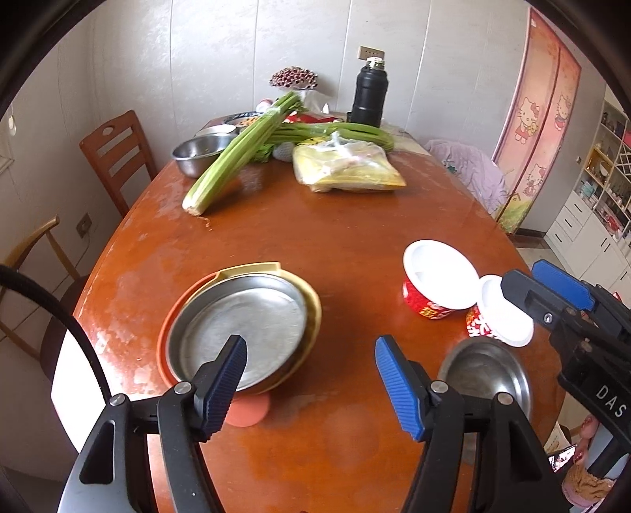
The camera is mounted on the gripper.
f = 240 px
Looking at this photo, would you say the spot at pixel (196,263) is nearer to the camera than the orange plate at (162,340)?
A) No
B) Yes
A
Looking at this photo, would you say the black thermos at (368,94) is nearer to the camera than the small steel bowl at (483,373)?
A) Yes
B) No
B
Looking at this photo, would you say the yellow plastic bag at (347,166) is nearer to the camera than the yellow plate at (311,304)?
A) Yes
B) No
B
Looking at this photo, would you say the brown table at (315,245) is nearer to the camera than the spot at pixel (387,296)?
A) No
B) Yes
A
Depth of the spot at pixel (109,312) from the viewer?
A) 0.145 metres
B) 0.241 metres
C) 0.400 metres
B
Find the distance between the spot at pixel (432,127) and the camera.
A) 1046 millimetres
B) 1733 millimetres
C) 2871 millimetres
A
